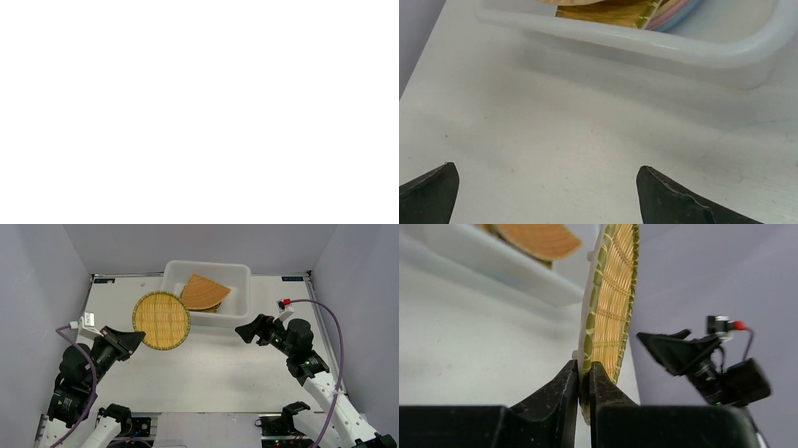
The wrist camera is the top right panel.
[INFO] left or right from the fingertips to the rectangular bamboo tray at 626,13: Right
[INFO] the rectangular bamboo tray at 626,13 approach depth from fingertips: 24.6 centimetres
